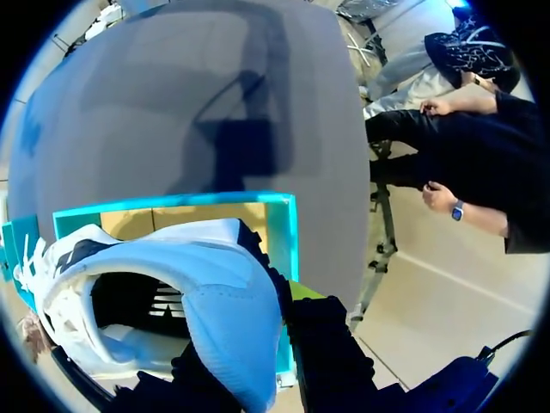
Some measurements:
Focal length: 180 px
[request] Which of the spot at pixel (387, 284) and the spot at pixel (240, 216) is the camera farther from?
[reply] the spot at pixel (387, 284)
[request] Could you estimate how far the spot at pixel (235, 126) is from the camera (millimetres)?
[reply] approx. 298 millimetres
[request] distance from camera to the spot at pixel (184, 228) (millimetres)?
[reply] approx. 112 millimetres
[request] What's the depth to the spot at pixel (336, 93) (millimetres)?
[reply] approx. 330 millimetres
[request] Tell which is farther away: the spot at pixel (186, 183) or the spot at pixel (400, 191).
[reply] the spot at pixel (400, 191)
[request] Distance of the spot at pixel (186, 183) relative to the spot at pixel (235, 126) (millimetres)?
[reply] approx. 135 millimetres
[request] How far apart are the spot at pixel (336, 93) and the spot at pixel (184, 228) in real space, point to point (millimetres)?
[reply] approx. 406 millimetres
